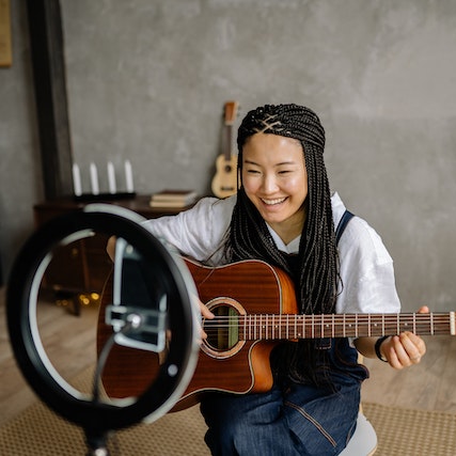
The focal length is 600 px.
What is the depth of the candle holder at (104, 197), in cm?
309.4
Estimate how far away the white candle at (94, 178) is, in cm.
319.1
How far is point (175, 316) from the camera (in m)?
0.69
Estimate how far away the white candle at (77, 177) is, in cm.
310.4
